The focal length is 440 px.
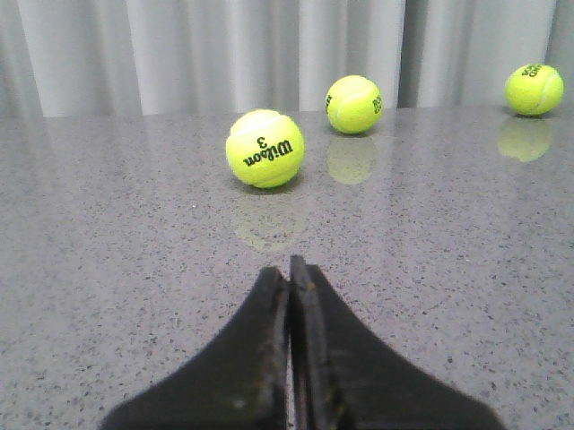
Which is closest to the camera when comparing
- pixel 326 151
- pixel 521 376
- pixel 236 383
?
pixel 236 383

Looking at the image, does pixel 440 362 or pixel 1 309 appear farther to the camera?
pixel 1 309

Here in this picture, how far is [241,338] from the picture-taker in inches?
3.00

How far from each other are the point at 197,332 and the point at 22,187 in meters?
0.28

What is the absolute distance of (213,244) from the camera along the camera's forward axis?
0.994ft

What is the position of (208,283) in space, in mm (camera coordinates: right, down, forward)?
(-47, 51, 260)

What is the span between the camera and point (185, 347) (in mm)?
213

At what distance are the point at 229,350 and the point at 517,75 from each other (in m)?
0.59

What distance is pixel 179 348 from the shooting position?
8.37 inches

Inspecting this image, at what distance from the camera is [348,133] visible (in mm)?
535

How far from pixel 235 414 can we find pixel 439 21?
649mm

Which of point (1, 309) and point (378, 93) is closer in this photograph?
point (1, 309)

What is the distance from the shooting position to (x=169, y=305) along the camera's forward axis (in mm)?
244

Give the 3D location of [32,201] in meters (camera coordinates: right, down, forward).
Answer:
(-0.217, 0.003, 0.381)

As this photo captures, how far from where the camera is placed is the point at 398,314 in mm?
230

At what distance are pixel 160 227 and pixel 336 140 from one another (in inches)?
10.17

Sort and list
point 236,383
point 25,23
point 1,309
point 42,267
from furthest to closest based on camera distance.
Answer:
point 25,23
point 42,267
point 1,309
point 236,383

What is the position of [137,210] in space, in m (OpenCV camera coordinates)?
(-0.121, 0.010, 0.358)

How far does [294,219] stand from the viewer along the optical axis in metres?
0.34

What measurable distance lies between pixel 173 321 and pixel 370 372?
185 millimetres

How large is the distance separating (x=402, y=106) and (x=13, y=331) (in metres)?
0.57

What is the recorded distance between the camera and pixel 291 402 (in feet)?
0.60

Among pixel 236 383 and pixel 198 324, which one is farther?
pixel 198 324
